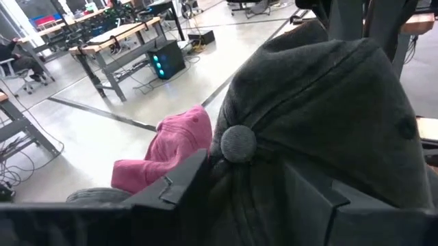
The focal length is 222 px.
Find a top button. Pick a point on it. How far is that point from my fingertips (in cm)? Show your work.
Where the fingertips would meet: pixel (241, 163), depth ≈ 11.0 cm
Top button: pixel (238, 142), depth ≈ 9.8 cm
Ahead = object depth - fingertip depth = 9.8 - 11.0 = -1.2 cm
Right of the fingertips ≈ -0.2 cm
Down from the fingertips ≈ -1.1 cm
Straight-line distance = sqrt(ahead^2 + right^2 + down^2) = sqrt((-1.2)^2 + (-0.2)^2 + (-1.1)^2) = 1.6 cm
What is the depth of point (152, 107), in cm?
305.8
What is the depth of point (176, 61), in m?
3.747
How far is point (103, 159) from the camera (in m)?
2.403
